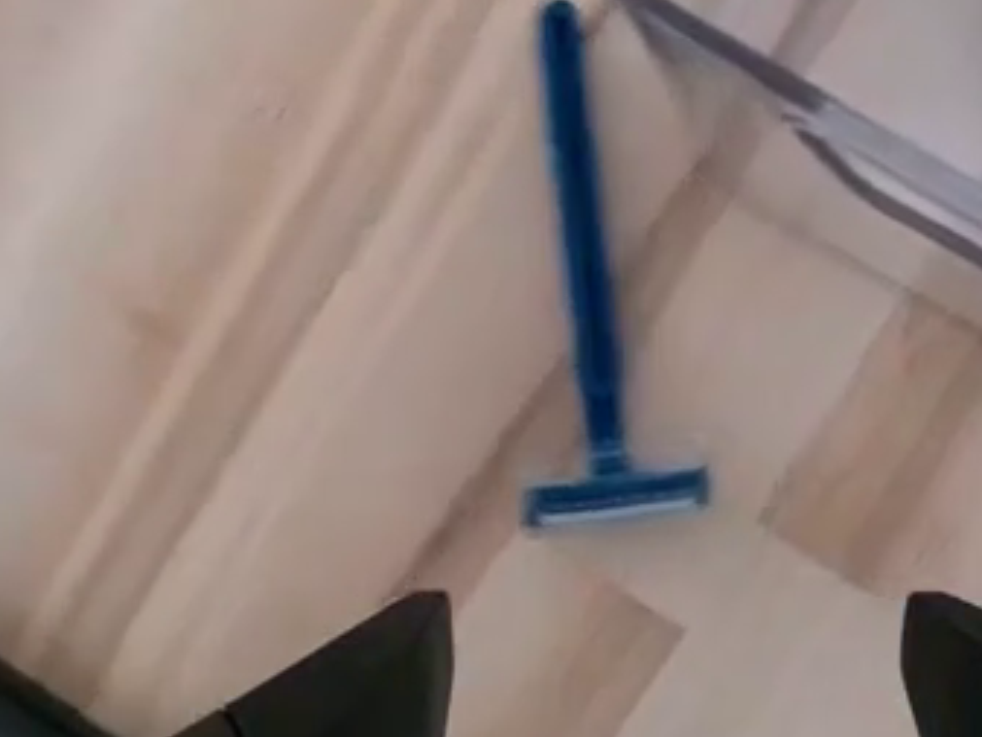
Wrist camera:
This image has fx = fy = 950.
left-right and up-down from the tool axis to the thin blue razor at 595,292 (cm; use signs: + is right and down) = [-1.1, -2.3]
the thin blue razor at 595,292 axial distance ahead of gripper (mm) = 114
